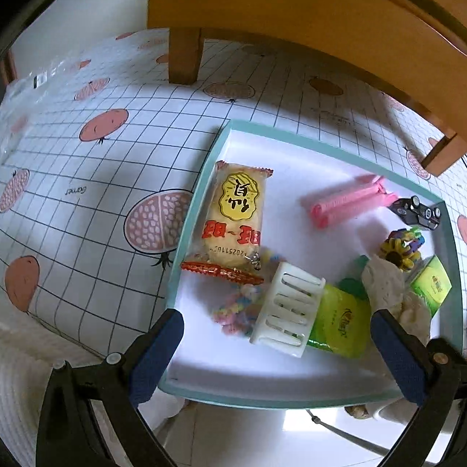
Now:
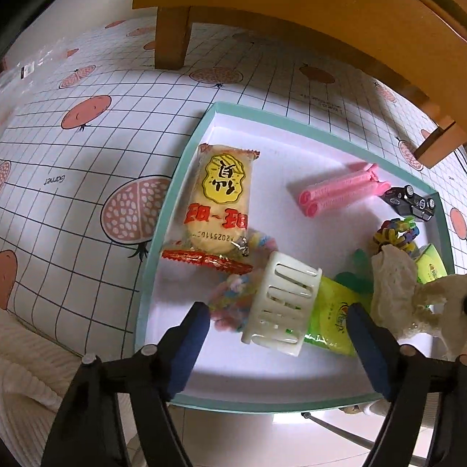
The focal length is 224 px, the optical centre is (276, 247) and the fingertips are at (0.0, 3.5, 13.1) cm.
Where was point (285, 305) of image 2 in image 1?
[291, 311]
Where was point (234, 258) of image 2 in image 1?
[247, 271]
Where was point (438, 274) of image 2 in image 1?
[442, 285]
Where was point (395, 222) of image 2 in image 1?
[401, 232]
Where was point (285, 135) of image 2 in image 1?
[297, 150]
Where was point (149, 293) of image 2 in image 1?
[173, 300]
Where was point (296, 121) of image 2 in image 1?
[306, 137]
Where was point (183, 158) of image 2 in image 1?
[203, 174]
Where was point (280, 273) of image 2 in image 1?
[287, 282]
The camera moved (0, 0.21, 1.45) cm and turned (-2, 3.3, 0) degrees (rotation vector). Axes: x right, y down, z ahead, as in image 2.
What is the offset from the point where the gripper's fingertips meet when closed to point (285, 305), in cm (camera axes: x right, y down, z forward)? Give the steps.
Same point in image 1: (291, 311)
Lens distortion: small
Without the rotation = (291, 311) rotated by (2, -3.3, 0) degrees = (278, 302)
Shift in x = 278 - 285 = -7 px, too small to triangulate
Depth by eye ≈ 11.3 cm
Right of the camera = (x - centre x) * depth / focal length = (285 - 276) * 11.3 / 224 = 0.5 cm
Down from the camera = (y - centre y) * depth / focal length = (305 - 247) * 11.3 / 224 = 2.9 cm
From the fingertips = (right, down, depth) - fingertips = (0.5, 2.9, 11.3) - (0.0, 3.5, 13.1) = (0.5, -0.6, -1.8) cm
Would closing now pinch that exact spot? yes
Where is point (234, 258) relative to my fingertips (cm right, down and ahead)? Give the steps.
Same point in image 1: (247, 271)
Lens distortion: small
Without the rotation = (247, 271) rotated by (2, -3.3, 0) degrees = (234, 263)
Shift in y = 263 - 258 = 5 px, too small to triangulate
Depth by eye ≈ 13.7 cm
Right of the camera = (x - centre x) * depth / focal length = (234 - 276) * 13.7 / 224 = -2.6 cm
Down from the camera = (y - centre y) * depth / focal length = (258 - 247) * 13.7 / 224 = 0.7 cm
From the fingertips = (right, down, depth) - fingertips = (-2.6, 0.7, 13.7) - (0.0, 3.5, 13.1) = (-2.6, -2.8, 0.6) cm
Would closing now pinch that exact spot? no
